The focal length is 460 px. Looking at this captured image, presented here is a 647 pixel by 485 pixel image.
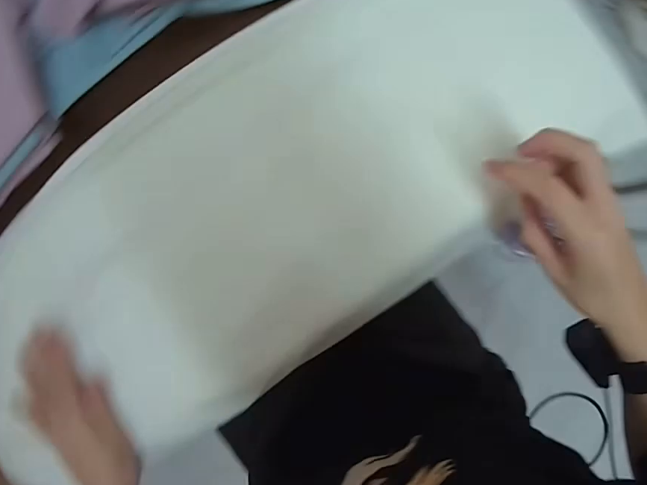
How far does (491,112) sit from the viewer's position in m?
0.360

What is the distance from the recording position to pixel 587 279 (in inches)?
10.31

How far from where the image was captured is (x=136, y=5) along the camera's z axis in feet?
1.172

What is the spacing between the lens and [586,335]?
0.330 meters

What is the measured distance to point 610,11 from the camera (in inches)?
38.91

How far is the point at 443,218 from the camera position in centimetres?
38.4

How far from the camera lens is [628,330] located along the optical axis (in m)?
0.268

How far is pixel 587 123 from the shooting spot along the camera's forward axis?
1.164ft
